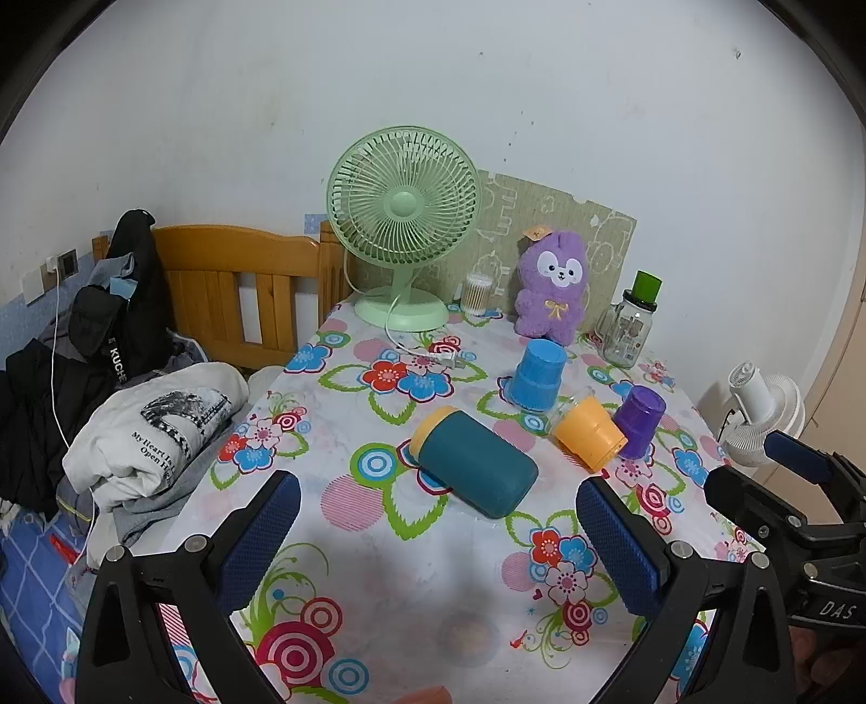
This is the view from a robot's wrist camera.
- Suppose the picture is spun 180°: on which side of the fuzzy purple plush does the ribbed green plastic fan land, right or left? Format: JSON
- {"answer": "right"}
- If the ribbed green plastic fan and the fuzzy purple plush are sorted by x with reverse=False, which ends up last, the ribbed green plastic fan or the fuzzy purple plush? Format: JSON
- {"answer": "the fuzzy purple plush"}
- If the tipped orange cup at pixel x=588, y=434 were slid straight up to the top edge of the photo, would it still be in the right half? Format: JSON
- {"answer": "yes"}
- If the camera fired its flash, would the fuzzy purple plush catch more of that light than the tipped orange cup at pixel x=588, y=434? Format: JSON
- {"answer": "no"}
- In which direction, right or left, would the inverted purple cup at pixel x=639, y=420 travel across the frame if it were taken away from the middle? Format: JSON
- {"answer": "right"}
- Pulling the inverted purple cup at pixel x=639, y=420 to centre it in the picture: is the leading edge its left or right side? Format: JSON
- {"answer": "left"}
